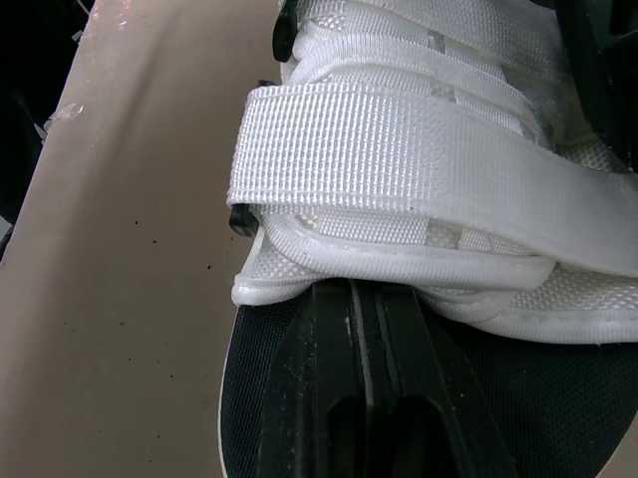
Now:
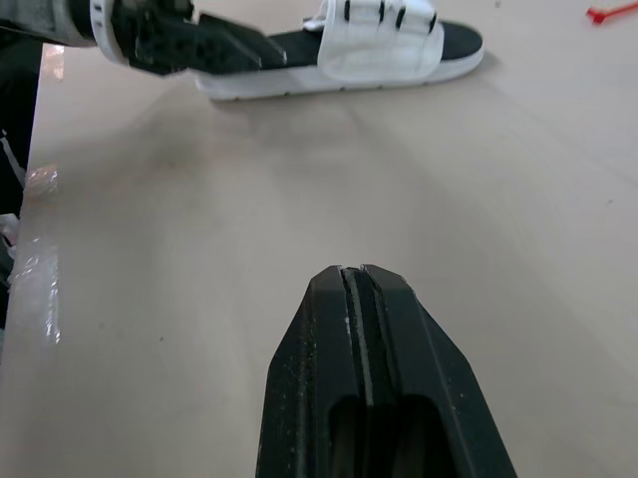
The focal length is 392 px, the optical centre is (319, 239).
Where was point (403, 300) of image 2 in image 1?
on the gripper
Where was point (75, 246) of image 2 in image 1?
[123, 93]
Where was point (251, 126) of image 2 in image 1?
out of view
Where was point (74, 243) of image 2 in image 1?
[123, 88]
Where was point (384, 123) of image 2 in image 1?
out of view
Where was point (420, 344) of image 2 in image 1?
on the gripper
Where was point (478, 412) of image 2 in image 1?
on the gripper
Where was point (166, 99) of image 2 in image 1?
out of view
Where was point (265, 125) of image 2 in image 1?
out of view
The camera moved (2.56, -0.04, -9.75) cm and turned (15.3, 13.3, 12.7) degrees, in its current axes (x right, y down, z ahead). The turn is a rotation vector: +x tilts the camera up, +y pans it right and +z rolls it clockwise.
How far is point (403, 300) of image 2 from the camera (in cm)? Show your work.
Match in image 1: it moves with the camera, so can't triangulate
Depth by eye ≈ 7.2 cm
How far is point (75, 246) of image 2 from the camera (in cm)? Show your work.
Match in image 1: (123, 93)
Lens distortion: small
Without the rotation = (123, 93) rotated by (-15.3, -13.3, -12.7) degrees = (-14, 251)
Disparity in x = -14 - 75 = -89 px
Pixels from centre = -14 - 319 = -333 px
Depth = (focal length · move right - pixels from centre · move ahead) / disparity = (392 · 2.56 - (-333) · (-9.75)) / (-89) = (1003.52 - 3246.75) / (-89) = -2243.23 / (-89) = 25.2 cm
